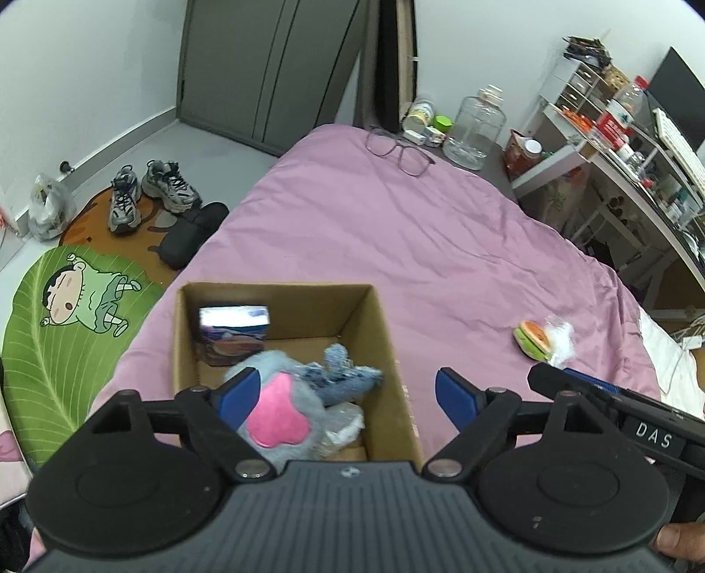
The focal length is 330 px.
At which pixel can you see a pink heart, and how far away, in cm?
(278,419), 20.1 cm

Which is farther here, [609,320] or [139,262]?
[139,262]

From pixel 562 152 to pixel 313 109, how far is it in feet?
2.962

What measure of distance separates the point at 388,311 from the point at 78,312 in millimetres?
814

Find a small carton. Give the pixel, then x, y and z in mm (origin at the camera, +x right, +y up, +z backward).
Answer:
(234, 331), at (-85, -28, -233)

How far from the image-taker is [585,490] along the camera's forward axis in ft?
0.141

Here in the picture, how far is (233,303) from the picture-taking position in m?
0.242

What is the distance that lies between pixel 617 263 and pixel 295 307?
1305 mm

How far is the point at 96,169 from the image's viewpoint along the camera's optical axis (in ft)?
3.026

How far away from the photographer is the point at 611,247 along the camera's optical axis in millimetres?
1040

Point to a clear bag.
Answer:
[344,428]

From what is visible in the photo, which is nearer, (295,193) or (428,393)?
(428,393)

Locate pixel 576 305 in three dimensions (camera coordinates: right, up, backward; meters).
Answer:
(0.424, -0.022, -0.503)

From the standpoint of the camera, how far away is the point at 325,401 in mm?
233

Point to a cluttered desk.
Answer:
(617, 146)

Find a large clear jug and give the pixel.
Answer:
(476,128)

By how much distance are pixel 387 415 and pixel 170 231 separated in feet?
2.870

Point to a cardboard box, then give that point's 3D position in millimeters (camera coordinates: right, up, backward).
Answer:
[372, 341], at (20, -39, -266)

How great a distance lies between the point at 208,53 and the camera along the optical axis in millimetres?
1012

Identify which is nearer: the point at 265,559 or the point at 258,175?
the point at 265,559

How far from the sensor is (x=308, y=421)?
215 mm

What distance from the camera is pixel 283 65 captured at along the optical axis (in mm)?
1001

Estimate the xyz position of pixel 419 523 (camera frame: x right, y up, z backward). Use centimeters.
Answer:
(1.2, -3.9, -4.5)
